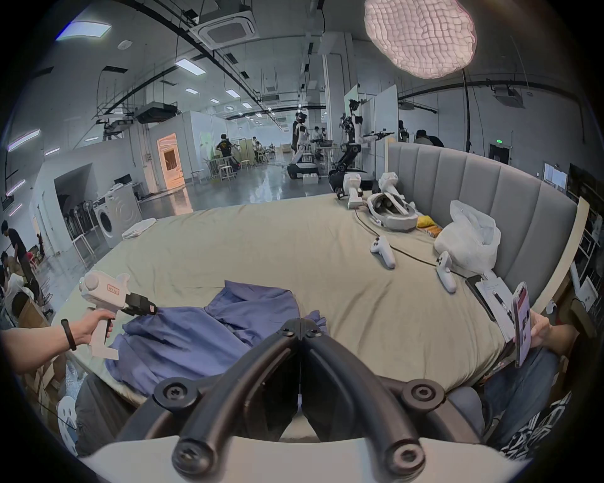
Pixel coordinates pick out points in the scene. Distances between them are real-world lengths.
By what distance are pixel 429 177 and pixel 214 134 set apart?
802.4 centimetres

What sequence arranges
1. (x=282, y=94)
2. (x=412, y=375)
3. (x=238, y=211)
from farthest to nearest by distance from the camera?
1. (x=282, y=94)
2. (x=238, y=211)
3. (x=412, y=375)

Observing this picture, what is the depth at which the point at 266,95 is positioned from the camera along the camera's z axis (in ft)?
18.649

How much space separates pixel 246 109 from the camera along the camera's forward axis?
5.786m

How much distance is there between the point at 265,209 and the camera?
3.230 feet

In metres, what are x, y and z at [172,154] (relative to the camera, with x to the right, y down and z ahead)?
(-5.200, -3.505, 5.348)

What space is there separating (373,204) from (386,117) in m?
2.578

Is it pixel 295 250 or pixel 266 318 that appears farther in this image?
pixel 295 250

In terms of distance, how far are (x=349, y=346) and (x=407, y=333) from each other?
0.131 metres

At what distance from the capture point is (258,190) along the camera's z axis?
11.757 ft

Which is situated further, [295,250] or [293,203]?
[293,203]

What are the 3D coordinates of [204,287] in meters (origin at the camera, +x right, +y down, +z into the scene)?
(-0.286, 0.134, 0.463)

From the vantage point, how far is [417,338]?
0.941ft

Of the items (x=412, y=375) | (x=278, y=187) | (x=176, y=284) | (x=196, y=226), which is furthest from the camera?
(x=278, y=187)

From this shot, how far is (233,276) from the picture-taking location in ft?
1.648

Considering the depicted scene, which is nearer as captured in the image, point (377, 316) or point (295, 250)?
point (377, 316)

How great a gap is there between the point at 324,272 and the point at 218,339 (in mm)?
326

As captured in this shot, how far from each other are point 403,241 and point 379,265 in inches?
7.43

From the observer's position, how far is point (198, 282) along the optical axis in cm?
48.5

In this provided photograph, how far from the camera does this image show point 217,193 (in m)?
3.849

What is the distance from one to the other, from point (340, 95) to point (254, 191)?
171.68 inches

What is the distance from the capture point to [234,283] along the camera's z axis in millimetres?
475

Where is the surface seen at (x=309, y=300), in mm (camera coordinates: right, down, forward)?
(17, 142, 415)
